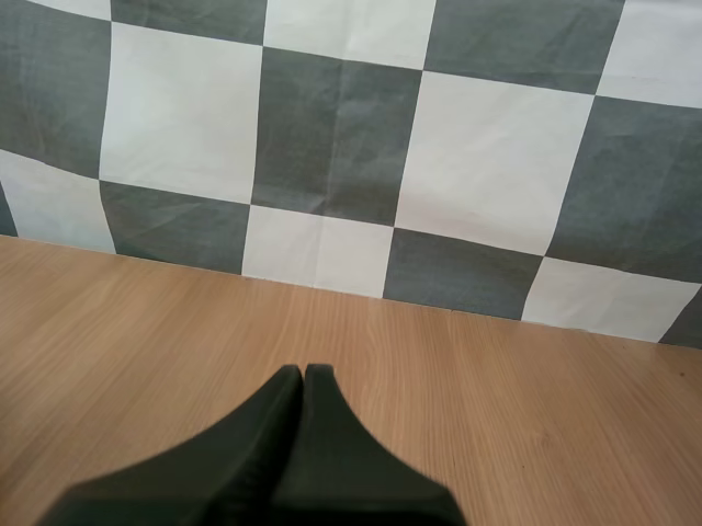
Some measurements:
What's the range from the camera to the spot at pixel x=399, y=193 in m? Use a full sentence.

From the lens, the spot at pixel x=399, y=193 is about 0.435 metres away.

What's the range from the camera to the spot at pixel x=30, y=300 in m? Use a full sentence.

From the lens, the spot at pixel x=30, y=300 is about 0.369 metres away.

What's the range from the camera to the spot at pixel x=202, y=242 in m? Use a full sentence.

From the lens, the spot at pixel x=202, y=242 is about 0.459 metres away.

